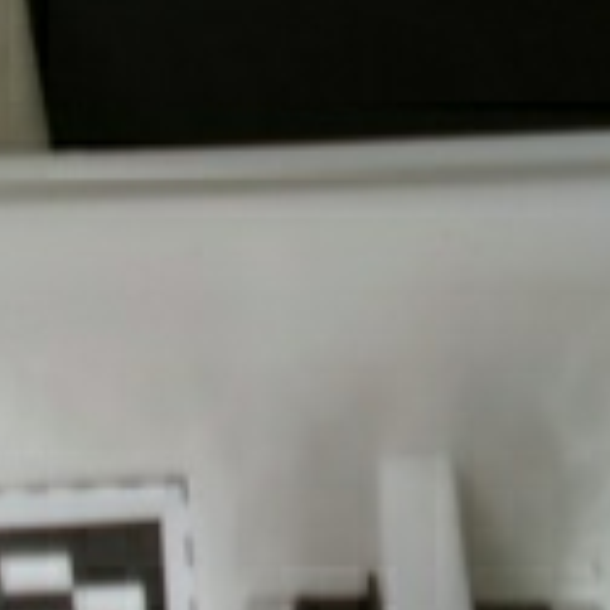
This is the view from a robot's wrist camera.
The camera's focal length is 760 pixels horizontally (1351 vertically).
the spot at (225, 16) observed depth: 0.13 metres
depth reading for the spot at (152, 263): 0.10 metres
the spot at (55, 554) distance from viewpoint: 0.11 metres
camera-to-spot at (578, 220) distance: 0.10 metres
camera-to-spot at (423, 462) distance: 0.11 metres
